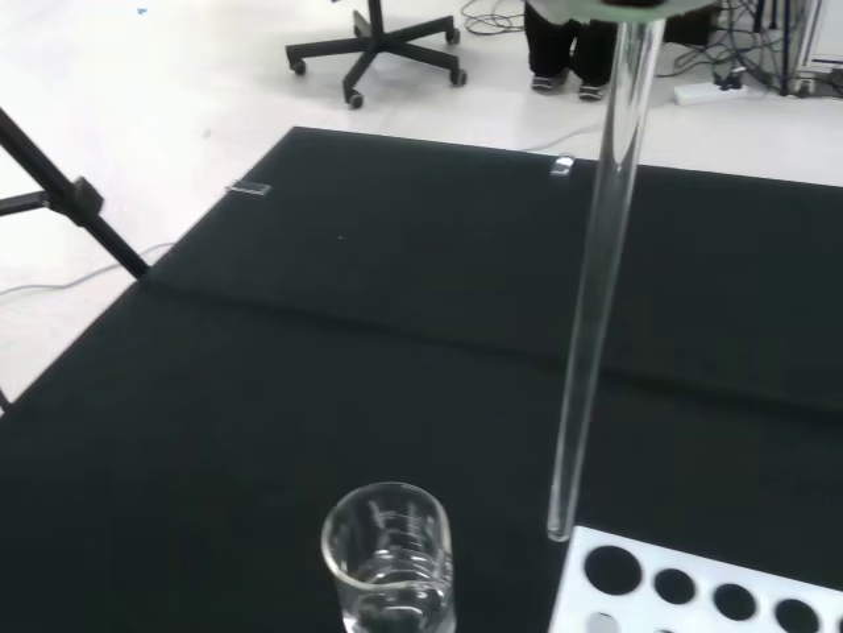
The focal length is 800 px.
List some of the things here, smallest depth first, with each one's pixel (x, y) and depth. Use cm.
- clear glass beaker: [386, 549], 47.7 cm
- black tripod: [78, 201], 74.9 cm
- white power strip: [702, 92], 267.7 cm
- black office chair: [370, 40], 287.1 cm

